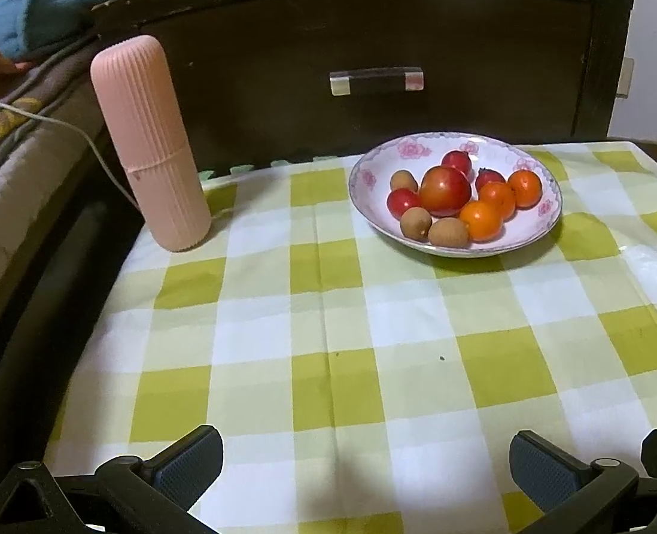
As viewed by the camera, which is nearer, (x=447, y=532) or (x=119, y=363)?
(x=447, y=532)

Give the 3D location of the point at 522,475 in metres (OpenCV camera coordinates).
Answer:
(0.059, 0.063, 0.118)

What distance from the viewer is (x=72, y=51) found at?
37.0 centimetres

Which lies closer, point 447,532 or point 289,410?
point 447,532

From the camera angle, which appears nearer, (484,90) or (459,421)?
(459,421)

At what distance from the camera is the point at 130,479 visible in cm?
8.4

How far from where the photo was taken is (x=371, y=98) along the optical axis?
1.448ft

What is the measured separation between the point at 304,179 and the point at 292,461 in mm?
290

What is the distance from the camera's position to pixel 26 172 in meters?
0.297

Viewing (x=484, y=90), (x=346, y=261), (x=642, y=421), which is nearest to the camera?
(x=642, y=421)

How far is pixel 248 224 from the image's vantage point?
41.0cm

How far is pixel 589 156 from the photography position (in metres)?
0.429

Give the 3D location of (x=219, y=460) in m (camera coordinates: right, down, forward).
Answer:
(-0.037, 0.062, 0.134)

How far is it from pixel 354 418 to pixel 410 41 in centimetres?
35.1

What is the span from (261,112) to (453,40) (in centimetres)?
20.9

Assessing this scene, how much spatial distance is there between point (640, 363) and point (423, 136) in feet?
0.956

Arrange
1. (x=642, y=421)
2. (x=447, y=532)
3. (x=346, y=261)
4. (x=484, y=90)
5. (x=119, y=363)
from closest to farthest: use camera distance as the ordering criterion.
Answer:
(x=447, y=532) < (x=642, y=421) < (x=119, y=363) < (x=346, y=261) < (x=484, y=90)

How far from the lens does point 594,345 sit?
0.270 meters

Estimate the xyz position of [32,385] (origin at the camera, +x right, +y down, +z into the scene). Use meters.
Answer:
(-0.219, 0.077, 0.267)

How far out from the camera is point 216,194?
17.89 inches

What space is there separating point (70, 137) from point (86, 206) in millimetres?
73

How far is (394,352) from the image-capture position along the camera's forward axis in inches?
11.42

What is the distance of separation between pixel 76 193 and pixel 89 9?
0.208 m
